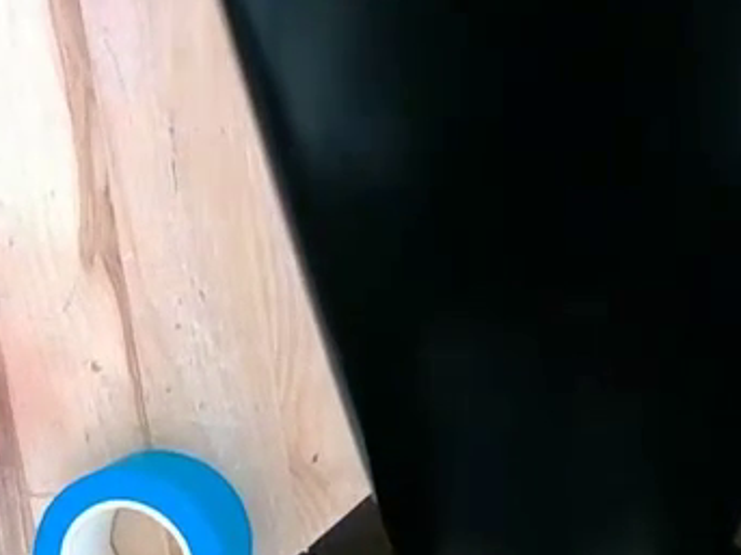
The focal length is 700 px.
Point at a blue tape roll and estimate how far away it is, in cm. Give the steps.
Pixel: (163, 484)
Edges: (35, 543), (249, 543)
Apparent size = 249 - 35 = 214 px
Real size ~ 6.4 cm
Depth = focal length * real size / apparent size = 700 * 6.4 / 214 = 20.9 cm
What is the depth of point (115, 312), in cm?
23.0
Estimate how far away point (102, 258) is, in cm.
22.8
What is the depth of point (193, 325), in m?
0.229
